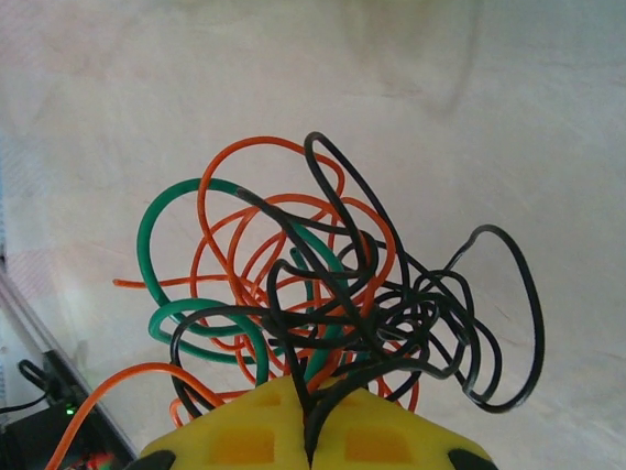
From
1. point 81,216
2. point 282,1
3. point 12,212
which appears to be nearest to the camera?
point 282,1

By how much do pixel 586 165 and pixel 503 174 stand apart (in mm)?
23

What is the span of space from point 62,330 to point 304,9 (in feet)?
1.396

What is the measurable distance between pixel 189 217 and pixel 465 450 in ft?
0.734

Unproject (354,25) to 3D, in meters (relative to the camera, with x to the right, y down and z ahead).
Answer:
(0.016, -0.080, 0.167)

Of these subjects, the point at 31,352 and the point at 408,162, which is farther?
the point at 31,352

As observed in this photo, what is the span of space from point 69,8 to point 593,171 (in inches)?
14.30

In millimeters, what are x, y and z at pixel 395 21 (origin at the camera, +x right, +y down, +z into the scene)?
(30, -77, 156)

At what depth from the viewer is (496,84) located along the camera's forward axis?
0.137m

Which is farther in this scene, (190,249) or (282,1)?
(190,249)

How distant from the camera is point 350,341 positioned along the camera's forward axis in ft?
0.291

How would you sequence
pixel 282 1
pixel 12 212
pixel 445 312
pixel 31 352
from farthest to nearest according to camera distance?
pixel 31 352, pixel 12 212, pixel 282 1, pixel 445 312

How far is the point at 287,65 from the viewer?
192 millimetres

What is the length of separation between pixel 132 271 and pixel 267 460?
285 mm

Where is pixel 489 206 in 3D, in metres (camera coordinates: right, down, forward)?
(0.058, -0.009, 0.145)

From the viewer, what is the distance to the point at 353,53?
169 millimetres

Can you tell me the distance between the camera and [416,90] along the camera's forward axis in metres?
0.155

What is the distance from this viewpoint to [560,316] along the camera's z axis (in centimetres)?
13.6

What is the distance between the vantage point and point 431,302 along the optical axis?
10.8 centimetres

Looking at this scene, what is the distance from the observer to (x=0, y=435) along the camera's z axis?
0.372 m

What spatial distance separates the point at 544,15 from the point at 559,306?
0.087 meters

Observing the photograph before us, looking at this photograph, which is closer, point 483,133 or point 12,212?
point 483,133

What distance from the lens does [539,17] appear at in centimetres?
12.7
